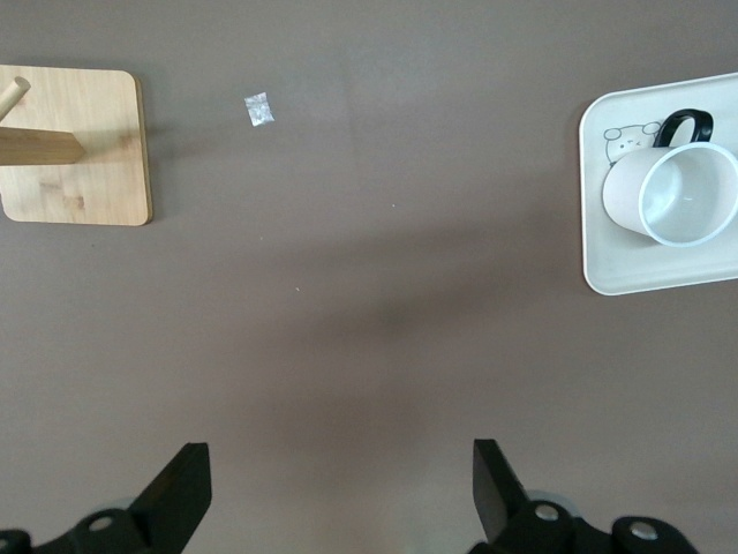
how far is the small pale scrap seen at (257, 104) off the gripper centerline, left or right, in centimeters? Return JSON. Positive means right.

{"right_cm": -11.2}

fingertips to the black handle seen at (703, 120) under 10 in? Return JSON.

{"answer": false}

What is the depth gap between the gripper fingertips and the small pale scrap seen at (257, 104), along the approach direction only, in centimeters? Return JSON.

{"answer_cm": 32.7}

